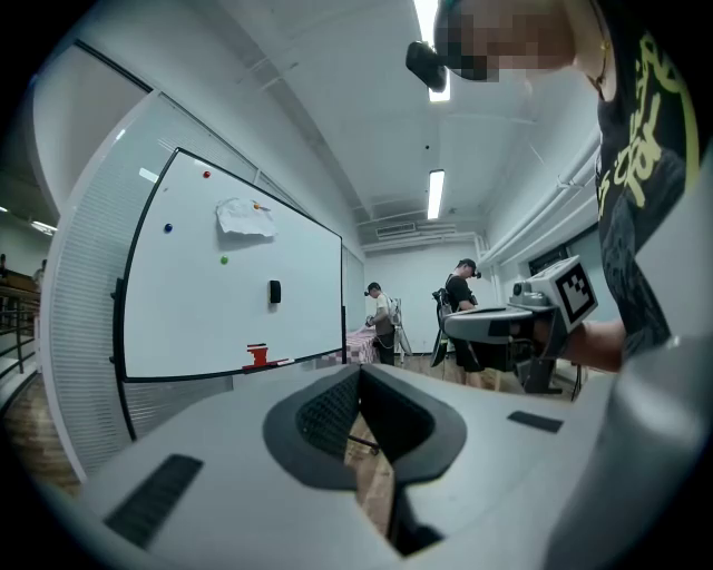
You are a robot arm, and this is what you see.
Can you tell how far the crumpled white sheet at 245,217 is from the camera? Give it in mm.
approx. 669 mm
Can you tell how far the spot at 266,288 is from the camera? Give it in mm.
approx. 740 mm
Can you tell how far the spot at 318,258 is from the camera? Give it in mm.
approx. 1094 mm
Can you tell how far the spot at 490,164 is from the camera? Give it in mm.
approx. 2369 mm
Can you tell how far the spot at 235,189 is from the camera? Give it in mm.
approx. 632 mm
